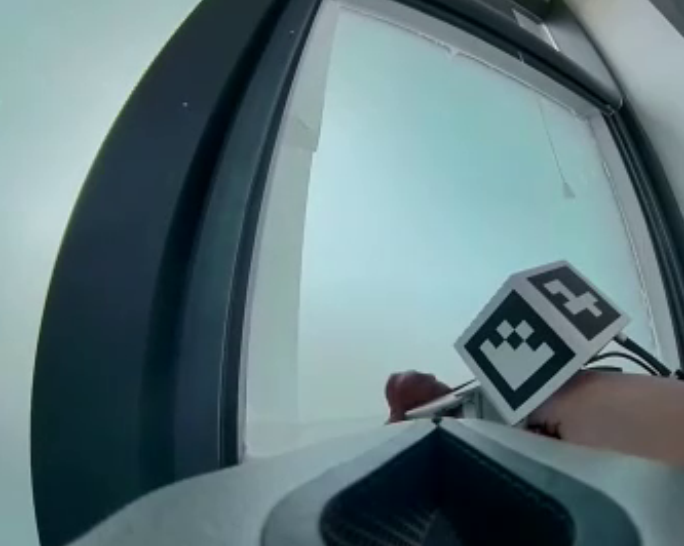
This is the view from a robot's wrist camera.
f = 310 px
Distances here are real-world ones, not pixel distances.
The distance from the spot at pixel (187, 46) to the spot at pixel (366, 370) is 0.37 metres.
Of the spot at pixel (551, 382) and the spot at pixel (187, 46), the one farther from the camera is the spot at pixel (187, 46).
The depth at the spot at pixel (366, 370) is 0.31 metres.
